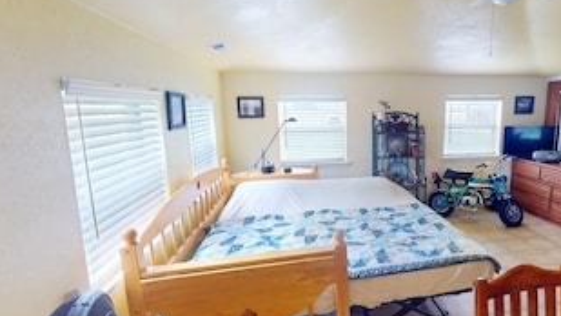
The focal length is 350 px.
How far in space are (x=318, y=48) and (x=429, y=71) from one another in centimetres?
193

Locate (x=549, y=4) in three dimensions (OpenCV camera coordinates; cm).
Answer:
(214, -122, 232)

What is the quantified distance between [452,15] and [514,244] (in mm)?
2646

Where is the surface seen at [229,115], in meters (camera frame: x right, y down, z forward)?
(-0.53, -0.56, 4.83)

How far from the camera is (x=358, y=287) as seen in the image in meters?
2.04

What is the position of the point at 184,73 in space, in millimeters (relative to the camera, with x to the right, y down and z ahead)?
(-742, -744, 3356)

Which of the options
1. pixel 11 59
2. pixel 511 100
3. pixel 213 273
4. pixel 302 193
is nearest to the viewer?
pixel 11 59

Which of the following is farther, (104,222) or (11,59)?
(104,222)

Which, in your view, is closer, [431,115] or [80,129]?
[80,129]

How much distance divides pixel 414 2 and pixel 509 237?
9.89 ft

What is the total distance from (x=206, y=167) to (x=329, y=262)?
2.30 metres

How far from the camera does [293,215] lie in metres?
3.22

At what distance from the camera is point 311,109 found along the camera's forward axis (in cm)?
480

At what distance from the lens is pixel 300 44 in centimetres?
347

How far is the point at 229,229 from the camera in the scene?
303 centimetres

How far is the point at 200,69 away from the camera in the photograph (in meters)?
3.88

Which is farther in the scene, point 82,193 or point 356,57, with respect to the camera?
point 356,57

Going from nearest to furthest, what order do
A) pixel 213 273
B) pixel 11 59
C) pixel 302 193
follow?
pixel 11 59 → pixel 213 273 → pixel 302 193

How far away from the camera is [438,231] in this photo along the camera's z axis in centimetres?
249

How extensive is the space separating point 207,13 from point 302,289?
1.74 m

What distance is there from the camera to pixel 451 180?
181 inches

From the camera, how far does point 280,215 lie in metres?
3.26

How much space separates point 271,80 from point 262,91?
0.19 meters
